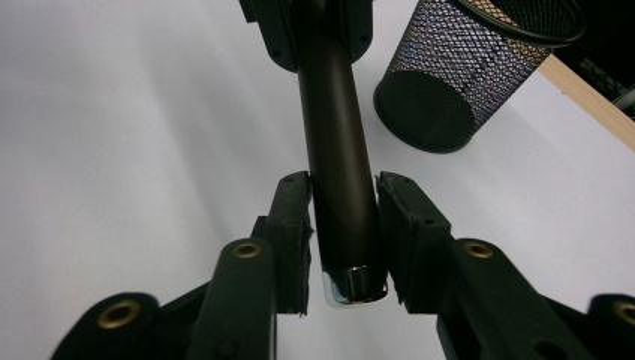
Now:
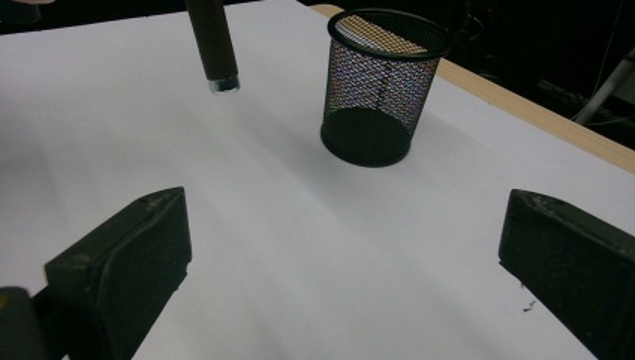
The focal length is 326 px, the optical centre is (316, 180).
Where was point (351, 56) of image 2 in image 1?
[449, 11]
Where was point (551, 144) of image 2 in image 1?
[625, 159]
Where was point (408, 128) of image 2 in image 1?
[484, 114]
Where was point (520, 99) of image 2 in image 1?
[591, 91]
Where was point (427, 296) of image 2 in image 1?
hidden
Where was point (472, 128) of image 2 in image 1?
[541, 120]
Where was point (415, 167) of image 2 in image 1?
[474, 158]
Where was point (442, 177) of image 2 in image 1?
[502, 177]
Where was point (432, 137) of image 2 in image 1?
[496, 123]
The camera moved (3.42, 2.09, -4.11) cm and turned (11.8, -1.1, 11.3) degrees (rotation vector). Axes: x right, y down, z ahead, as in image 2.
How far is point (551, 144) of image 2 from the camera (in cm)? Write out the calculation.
Match in image 1: (625, 159)
Lens distortion: small
Corrected for the turn = (625, 159) rotated by (-11.8, 1.1, -11.3) degrees = (630, 165)
Parallax in x = 630 - 551 = 79 px
Pixels from centre = 630 - 316 = 314 px
Depth = (focal length × move right - pixels from centre × move ahead) / parallax = (326 × 3.42 - 314 × (-4.11)) / 79 = (1114.92 - (-1290.54)) / 79 = 2405.46 / 79 = 30.4 cm
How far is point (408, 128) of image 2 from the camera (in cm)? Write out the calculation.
Match in image 1: (484, 114)
Lens distortion: small
Corrected for the turn = (484, 114) rotated by (-11.8, 1.1, -11.3) degrees = (477, 150)
Parallax in x = 477 - 408 = 69 px
Pixels from centre = 477 - 316 = 161 px
Depth = (focal length × move right - pixels from centre × move ahead) / parallax = (326 × 3.42 - 161 × (-4.11)) / 69 = (1114.92 - (-661.71)) / 69 = 1776.63 / 69 = 25.7 cm
